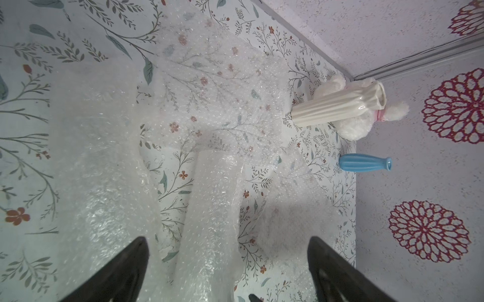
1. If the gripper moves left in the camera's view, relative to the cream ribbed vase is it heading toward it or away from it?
away from it
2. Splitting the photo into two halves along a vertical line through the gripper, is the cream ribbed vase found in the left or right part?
right
